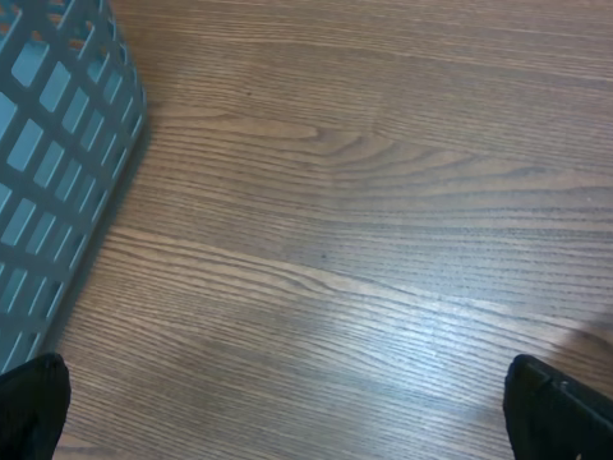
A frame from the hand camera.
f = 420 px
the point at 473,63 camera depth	0.379 m
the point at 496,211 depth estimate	0.335 m
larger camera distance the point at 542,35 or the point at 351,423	The point at 542,35
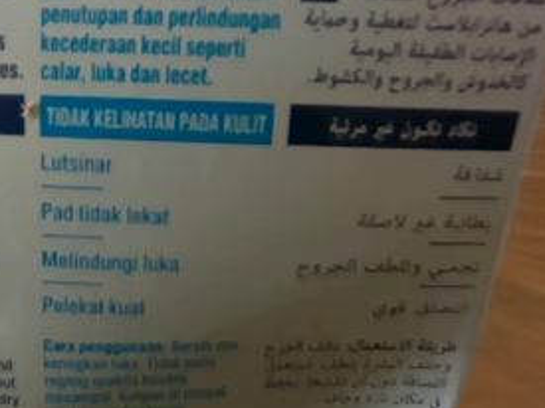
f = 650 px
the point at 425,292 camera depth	0.066 m
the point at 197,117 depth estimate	0.057 m
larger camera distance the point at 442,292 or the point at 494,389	The point at 494,389
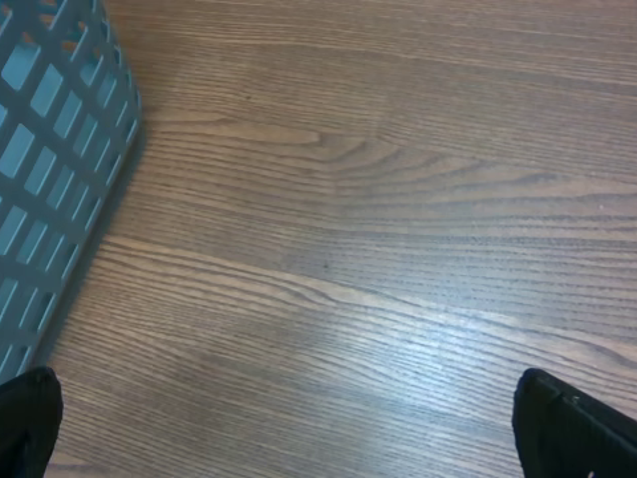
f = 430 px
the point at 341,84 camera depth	0.379 m
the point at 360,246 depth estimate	0.333 m
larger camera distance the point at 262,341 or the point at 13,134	The point at 262,341
